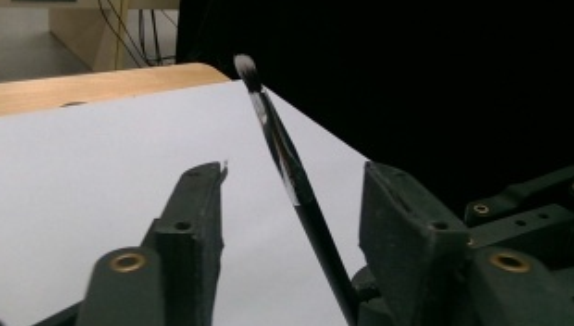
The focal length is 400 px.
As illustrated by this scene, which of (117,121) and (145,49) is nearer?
(117,121)

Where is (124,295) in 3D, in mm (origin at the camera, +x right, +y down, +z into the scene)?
(-25, 20, 58)

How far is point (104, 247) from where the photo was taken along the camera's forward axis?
10.68 inches

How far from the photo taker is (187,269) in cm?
7.2

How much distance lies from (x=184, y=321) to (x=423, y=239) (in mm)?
47

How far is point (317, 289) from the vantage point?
30.7 centimetres

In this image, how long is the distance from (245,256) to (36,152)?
199mm

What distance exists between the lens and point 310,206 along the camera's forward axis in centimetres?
10.4

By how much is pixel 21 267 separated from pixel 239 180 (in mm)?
198

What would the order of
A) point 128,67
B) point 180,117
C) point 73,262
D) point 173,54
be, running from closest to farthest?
point 73,262 → point 180,117 → point 128,67 → point 173,54

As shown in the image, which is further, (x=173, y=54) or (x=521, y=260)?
(x=173, y=54)

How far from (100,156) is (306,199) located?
0.978ft

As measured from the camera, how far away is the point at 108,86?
0.486 meters

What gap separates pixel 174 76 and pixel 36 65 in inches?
53.75

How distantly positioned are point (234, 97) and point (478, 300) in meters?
0.481

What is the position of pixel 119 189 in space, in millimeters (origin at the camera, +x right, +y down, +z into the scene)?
(-139, 22, 321)

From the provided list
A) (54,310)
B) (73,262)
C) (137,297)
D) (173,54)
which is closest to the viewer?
(137,297)

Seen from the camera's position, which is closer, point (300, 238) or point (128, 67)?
point (300, 238)

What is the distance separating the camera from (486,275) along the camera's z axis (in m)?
0.066

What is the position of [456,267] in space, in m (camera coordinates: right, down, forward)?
(0.030, 0.019, 0.074)

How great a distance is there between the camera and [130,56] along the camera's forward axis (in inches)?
64.60

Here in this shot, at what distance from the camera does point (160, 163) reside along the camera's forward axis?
36.7cm

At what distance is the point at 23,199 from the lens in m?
0.281
